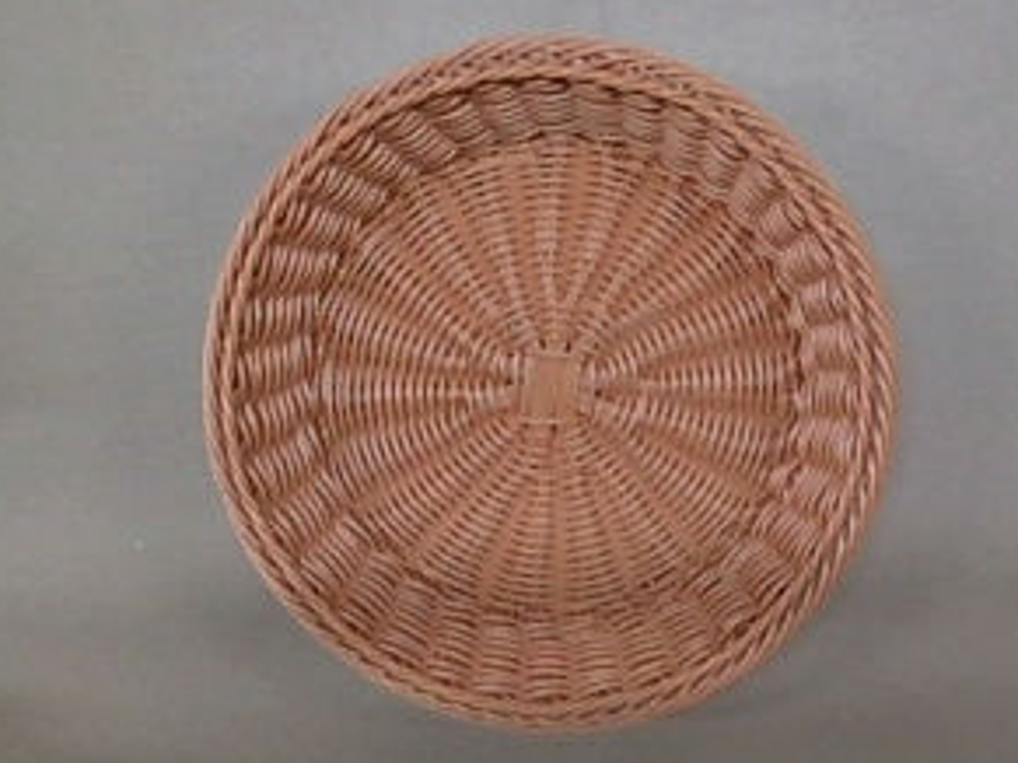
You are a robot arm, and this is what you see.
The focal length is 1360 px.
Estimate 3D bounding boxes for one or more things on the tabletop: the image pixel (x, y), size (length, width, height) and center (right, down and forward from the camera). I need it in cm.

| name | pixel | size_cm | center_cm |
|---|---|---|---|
| brown wicker basket | [550, 383] | [28.6, 28.3, 4.8] | [1.8, 0.4, 60.1] |

